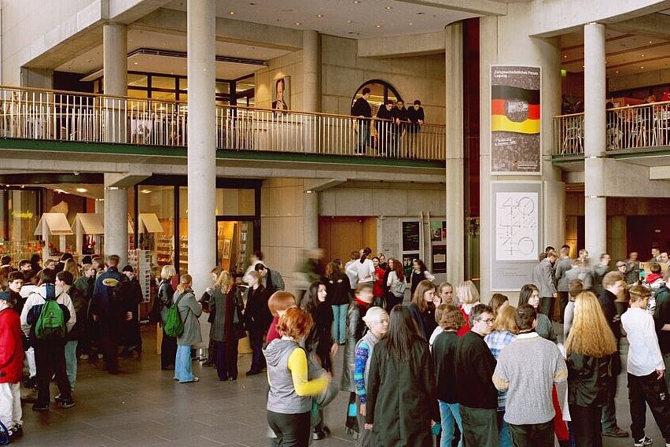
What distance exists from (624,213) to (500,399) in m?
19.5

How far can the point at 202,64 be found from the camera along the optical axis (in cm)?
1474

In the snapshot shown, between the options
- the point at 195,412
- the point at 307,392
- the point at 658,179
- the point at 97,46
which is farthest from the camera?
the point at 97,46

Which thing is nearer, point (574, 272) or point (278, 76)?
point (574, 272)

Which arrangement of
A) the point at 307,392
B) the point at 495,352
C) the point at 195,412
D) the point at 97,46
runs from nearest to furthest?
the point at 307,392 < the point at 495,352 < the point at 195,412 < the point at 97,46

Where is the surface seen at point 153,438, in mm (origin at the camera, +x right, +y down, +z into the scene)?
(-1934, 2295, 8568)

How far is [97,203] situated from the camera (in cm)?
2445

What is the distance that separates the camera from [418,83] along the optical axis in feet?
81.5

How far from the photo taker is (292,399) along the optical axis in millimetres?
5691

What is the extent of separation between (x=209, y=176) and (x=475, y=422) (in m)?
9.58

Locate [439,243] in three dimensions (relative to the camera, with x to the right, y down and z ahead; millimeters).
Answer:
(3170, 605, 24041)

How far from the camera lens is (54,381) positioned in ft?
35.1

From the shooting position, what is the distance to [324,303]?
1050cm

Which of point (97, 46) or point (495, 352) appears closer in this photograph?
point (495, 352)

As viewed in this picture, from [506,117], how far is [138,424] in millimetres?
13126

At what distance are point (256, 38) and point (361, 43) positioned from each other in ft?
11.7

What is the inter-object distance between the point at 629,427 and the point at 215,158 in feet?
33.3

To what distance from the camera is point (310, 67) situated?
72.6 ft

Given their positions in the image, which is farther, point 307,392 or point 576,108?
point 576,108

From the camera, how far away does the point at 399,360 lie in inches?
224

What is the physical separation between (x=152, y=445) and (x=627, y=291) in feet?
17.3

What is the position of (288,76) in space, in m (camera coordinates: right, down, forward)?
(-1.34, -4.28, 22.99)

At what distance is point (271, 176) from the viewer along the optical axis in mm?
19175
